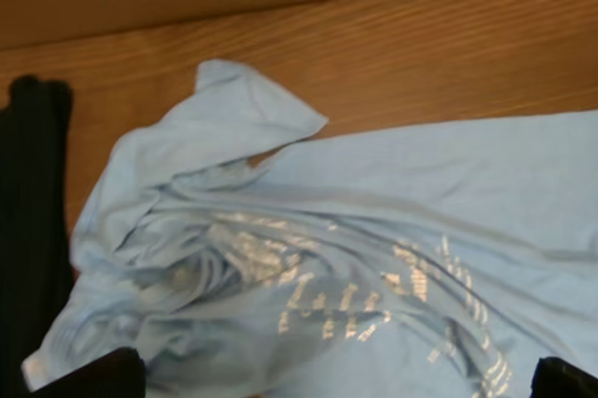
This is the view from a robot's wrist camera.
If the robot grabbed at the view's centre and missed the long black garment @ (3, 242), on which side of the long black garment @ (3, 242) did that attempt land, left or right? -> right
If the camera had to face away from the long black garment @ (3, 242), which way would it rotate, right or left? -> right
